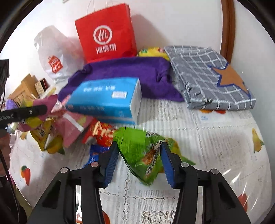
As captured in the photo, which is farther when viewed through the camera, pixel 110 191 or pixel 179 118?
pixel 179 118

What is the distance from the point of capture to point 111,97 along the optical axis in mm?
175

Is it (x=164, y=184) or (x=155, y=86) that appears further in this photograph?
(x=155, y=86)

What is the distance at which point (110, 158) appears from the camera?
8.3 centimetres

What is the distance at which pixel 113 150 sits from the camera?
0.095m

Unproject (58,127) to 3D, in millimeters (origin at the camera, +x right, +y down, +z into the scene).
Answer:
(-163, 21, 169)

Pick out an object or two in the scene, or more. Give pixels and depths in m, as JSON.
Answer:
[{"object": "red packet", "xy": [101, 132], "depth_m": 0.169}, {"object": "blue packet", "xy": [96, 150], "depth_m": 0.159}, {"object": "green snack bag", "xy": [142, 155], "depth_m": 0.106}]

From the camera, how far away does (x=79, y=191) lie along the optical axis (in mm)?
123

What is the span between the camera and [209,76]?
260 millimetres

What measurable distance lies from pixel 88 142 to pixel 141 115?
117 mm

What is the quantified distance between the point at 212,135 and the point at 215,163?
0.056 meters

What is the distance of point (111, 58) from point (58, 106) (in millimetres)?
279

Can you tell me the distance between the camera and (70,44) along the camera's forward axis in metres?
0.328

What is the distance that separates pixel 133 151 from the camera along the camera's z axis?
0.104 metres

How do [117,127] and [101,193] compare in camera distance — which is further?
[117,127]

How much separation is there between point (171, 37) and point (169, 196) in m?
0.566

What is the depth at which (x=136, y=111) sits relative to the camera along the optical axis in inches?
7.85

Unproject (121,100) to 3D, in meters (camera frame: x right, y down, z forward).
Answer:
(-0.029, -0.026, 0.169)
